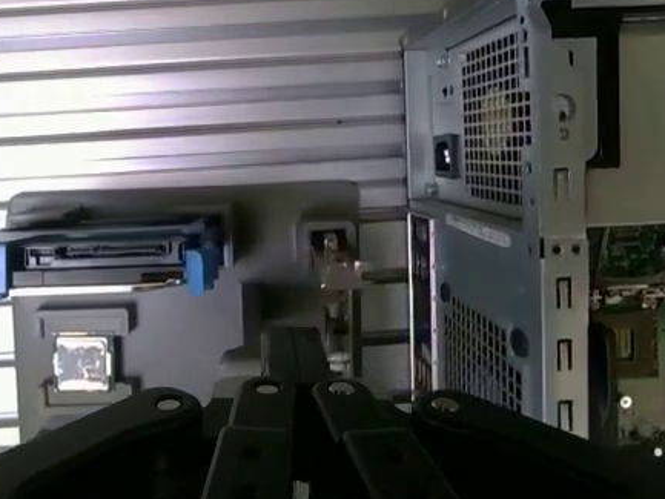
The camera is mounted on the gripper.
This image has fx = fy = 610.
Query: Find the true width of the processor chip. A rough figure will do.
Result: Approx. 3 cm.
